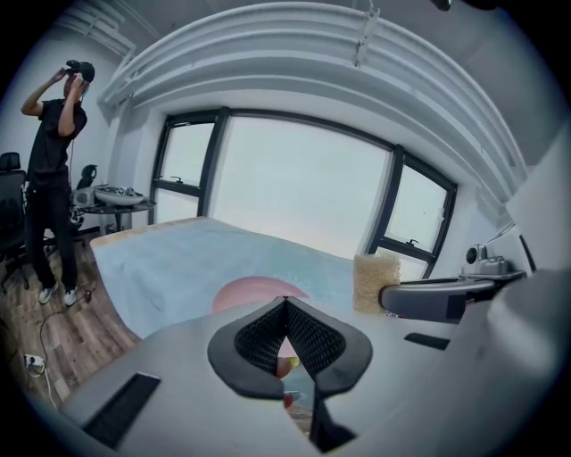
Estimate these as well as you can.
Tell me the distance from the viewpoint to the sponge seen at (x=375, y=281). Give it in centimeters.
11.6 cm
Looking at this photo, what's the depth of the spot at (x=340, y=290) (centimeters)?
46.9 cm
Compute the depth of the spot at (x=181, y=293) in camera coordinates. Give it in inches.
10.5 in
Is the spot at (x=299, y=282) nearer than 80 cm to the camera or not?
yes
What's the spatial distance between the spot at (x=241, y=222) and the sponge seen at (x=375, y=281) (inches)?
50.6 in
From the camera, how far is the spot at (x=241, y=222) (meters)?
1.283 m
